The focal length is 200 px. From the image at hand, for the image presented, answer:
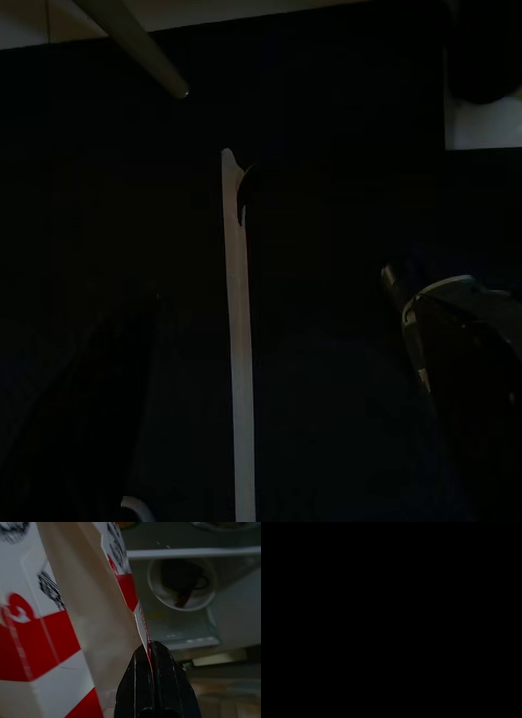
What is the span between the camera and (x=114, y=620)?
0.386 ft

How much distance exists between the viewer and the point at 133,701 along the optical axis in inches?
2.68

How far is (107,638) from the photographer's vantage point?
12.4cm

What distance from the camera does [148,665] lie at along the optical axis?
82 mm

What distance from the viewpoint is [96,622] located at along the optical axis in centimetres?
12.4

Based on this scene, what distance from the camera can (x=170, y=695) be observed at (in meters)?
0.068

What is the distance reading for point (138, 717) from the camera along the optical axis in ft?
0.209

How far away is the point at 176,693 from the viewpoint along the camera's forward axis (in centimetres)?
6.9

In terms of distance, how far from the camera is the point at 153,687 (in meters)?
0.074
